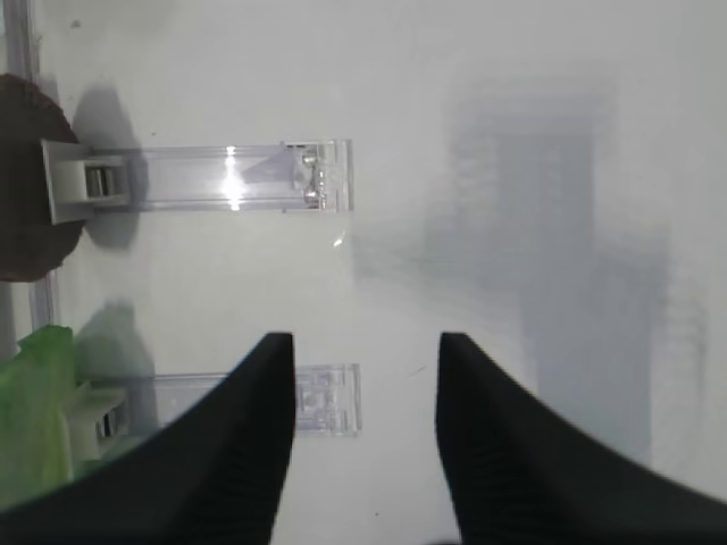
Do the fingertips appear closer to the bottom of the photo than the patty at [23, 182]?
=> yes
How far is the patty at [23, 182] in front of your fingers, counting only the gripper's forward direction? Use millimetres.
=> about 131 mm
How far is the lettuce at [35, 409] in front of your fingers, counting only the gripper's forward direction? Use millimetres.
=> about 102 mm
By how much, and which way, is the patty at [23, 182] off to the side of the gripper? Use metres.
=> 0.146 m to the left
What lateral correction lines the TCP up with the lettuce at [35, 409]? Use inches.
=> 5.7 in to the left
